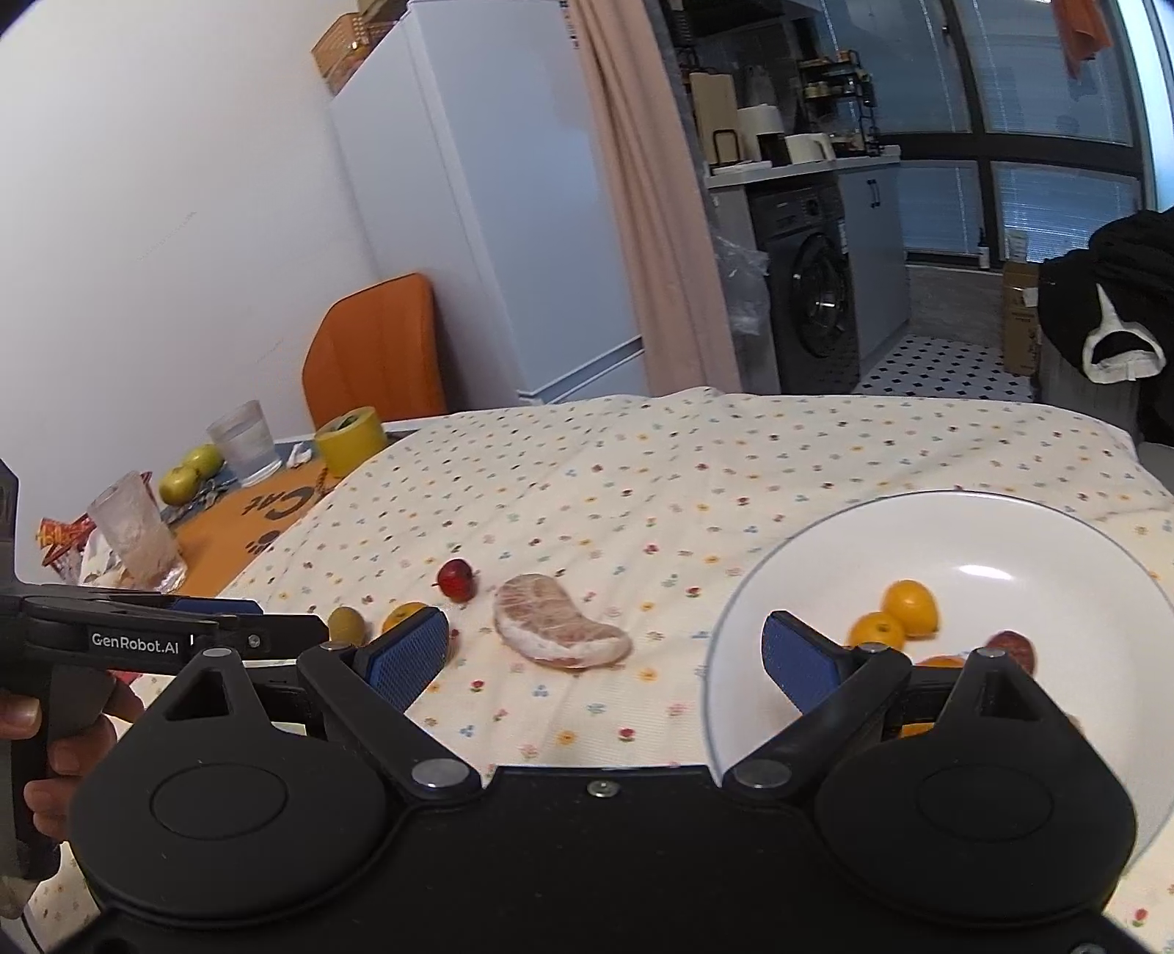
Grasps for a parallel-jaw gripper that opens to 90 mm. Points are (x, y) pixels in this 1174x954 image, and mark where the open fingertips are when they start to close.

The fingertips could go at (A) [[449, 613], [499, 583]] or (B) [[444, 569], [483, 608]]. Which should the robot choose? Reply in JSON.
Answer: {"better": "B", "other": "misses"}

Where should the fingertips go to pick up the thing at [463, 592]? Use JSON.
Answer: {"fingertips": [[428, 598], [493, 578]]}

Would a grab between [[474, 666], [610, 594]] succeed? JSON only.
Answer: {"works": true}

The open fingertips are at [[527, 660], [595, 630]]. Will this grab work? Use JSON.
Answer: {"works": false, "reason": "too_narrow"}

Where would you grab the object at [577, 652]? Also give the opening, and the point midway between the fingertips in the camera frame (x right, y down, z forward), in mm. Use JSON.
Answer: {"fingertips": [[472, 671], [619, 596]], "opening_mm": 86, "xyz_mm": [-29, 76, 273]}

